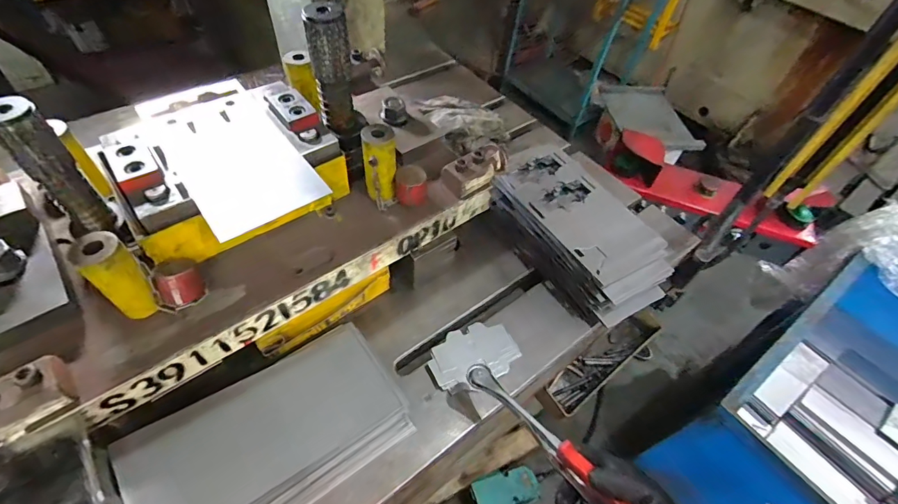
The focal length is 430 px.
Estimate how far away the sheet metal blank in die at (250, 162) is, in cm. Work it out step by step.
Opposite edges: (191, 104), (271, 222)
Physical size ≈ 16.0 cm
Size in pixels = sqrt((271 - 191)^2 + (222 - 104)^2) = 143 px
Depth = focal length * physical size / size in pixels = 430 * 16.0 / 143 = 48.1 cm
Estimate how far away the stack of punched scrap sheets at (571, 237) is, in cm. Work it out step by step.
Opposite edges: (501, 173), (649, 304)
Physical size ≈ 31.7 cm
Size in pixels = sqrt((649 - 501)^2 + (304 - 173)^2) = 198 px
Depth = focal length * physical size / size in pixels = 430 * 31.7 / 198 = 68.8 cm
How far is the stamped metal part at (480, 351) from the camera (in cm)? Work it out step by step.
Opposite edges: (430, 373), (516, 343)
Physical size ≈ 12.3 cm
Size in pixels = sqrt((516 - 430)^2 + (373 - 343)^2) = 91 px
Depth = focal length * physical size / size in pixels = 430 * 12.3 / 91 = 58.1 cm
